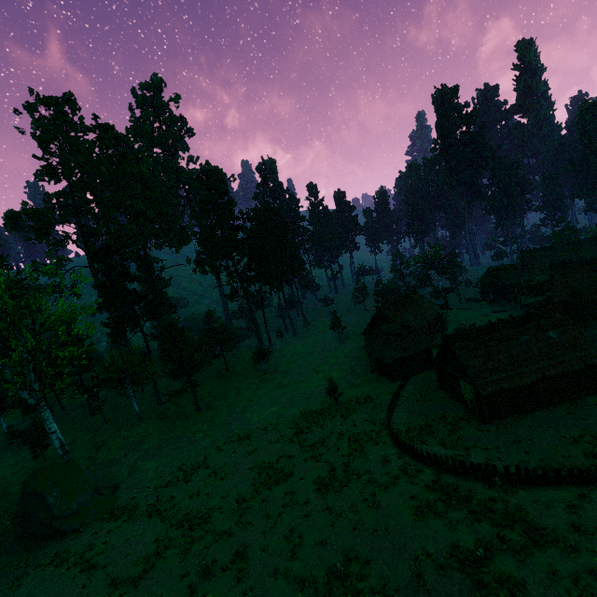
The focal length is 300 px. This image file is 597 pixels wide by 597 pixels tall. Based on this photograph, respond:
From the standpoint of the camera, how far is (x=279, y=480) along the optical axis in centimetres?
2652

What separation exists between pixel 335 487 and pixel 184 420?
25.3 meters

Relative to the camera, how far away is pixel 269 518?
74.0 ft

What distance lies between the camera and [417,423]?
102ft

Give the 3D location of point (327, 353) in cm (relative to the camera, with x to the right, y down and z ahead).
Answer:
(531, 986, 5394)

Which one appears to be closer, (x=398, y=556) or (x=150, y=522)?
(x=398, y=556)

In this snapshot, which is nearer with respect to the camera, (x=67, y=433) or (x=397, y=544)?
(x=397, y=544)

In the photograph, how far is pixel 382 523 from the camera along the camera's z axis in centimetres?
1895

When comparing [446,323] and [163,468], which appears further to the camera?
[446,323]

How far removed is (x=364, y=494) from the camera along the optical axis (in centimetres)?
2186

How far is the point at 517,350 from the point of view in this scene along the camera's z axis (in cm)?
2928

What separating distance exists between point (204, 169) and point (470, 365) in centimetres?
4925

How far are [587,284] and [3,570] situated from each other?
69.8 meters

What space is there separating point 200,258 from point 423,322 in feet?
128

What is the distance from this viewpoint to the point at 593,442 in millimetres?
23047

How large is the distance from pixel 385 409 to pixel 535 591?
778 inches

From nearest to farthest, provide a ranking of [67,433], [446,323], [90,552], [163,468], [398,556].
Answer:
[398,556] → [90,552] → [163,468] → [67,433] → [446,323]

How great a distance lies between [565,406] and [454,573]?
71.5ft

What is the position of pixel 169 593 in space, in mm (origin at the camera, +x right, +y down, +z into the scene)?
(-7980, 18236, 18438)

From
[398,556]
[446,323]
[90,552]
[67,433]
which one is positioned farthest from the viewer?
[446,323]

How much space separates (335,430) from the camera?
31.6 meters

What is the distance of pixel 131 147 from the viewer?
179ft

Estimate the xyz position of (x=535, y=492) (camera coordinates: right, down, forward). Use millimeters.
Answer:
(14005, 11474, 17609)
